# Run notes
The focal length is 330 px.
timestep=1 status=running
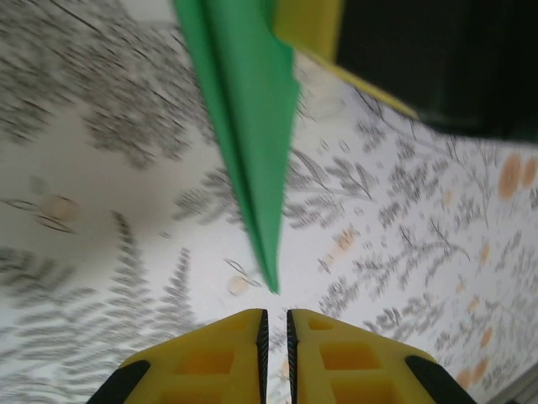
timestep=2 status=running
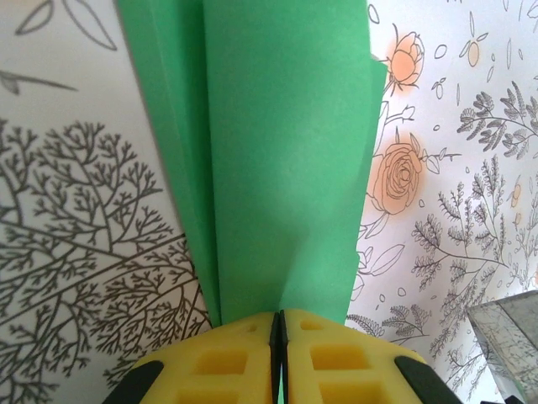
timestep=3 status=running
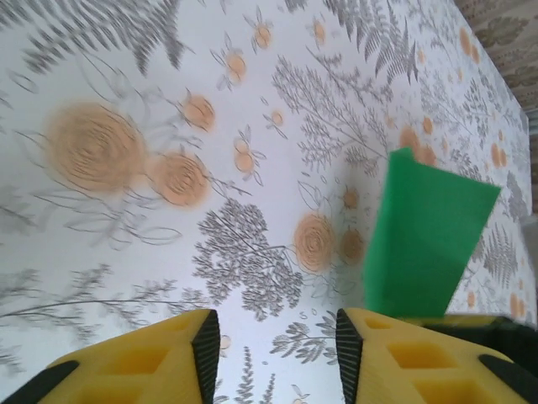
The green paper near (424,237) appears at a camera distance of 21.0cm.
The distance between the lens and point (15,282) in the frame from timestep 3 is 12.3cm.
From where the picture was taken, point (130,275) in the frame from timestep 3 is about 15.0cm away.
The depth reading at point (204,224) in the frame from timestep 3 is 17.7cm.
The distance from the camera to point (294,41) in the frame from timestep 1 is 10.9cm.
